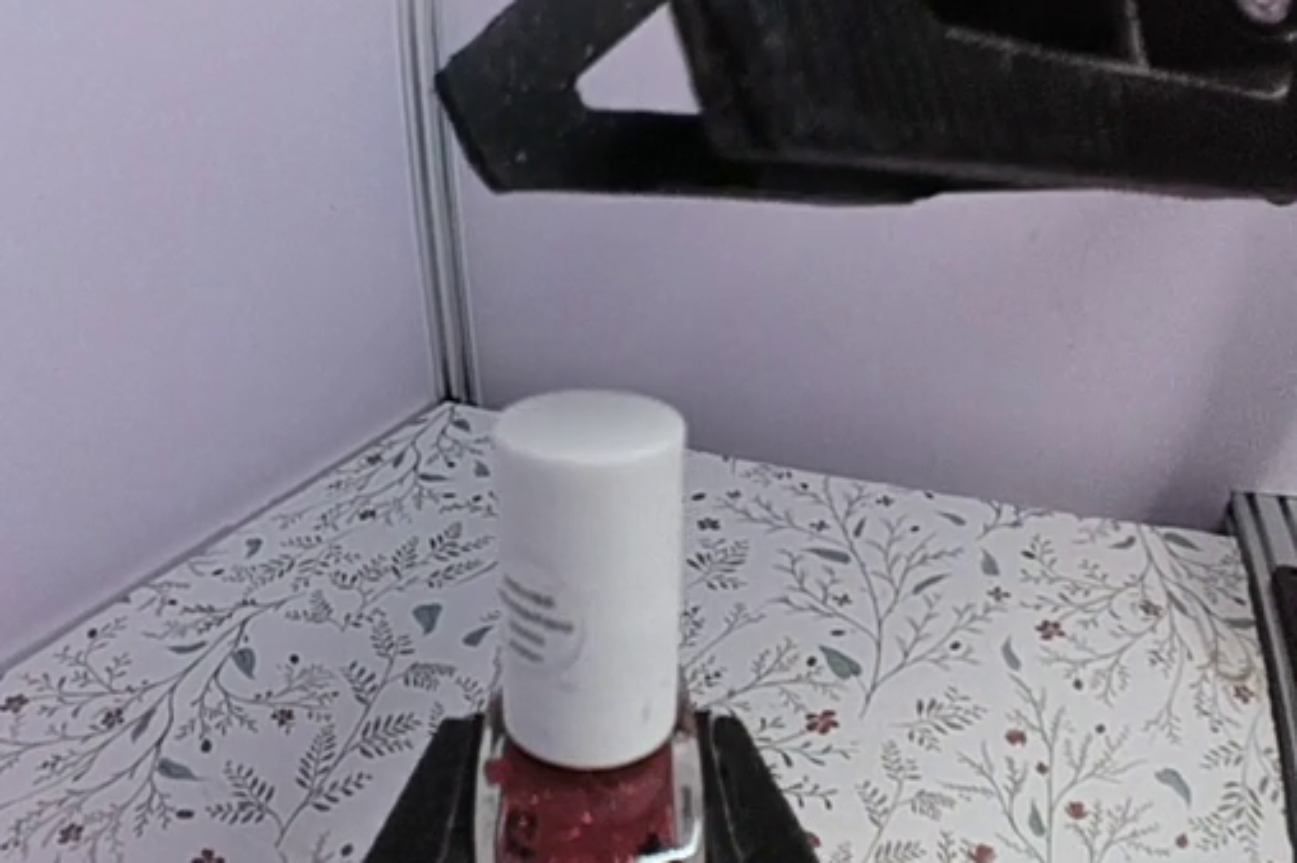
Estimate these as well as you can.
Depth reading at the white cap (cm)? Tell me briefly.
The depth is 6.2 cm.

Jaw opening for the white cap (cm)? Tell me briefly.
About 1.4 cm across.

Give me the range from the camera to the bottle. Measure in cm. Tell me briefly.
Roughly 6.8 cm.

